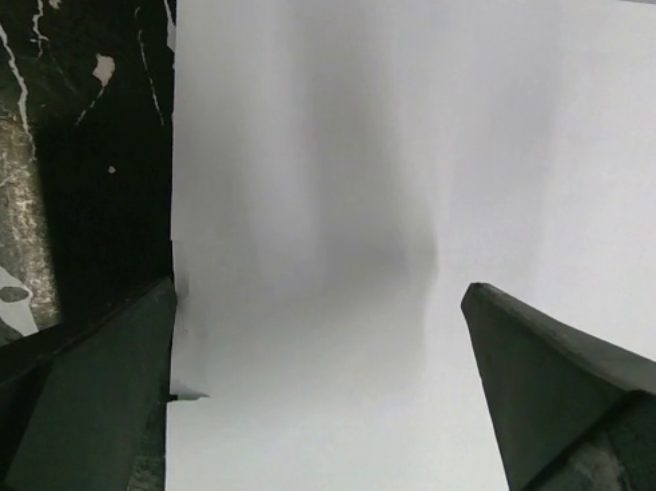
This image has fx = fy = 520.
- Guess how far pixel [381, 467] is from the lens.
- about 196 mm
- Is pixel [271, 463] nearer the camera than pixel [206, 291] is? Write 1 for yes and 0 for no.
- 0
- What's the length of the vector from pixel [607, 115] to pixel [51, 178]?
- about 176 mm
